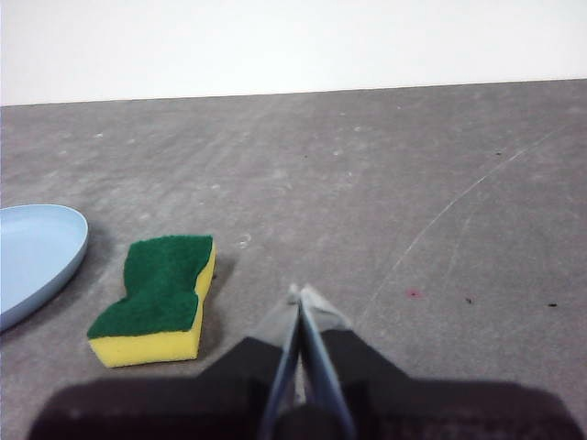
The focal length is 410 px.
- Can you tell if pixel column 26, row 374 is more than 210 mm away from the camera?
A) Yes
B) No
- A
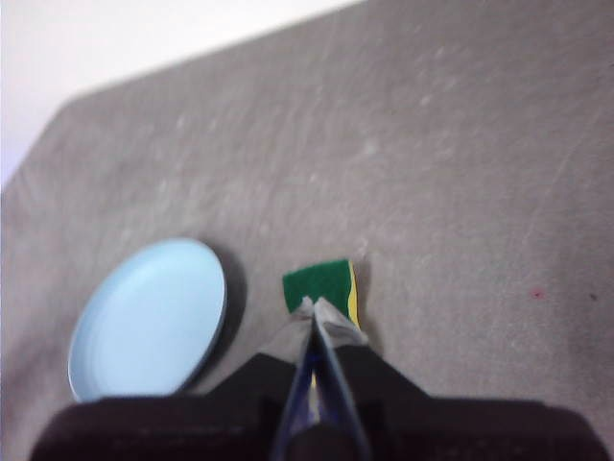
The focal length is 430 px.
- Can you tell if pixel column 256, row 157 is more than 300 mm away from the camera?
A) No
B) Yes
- B
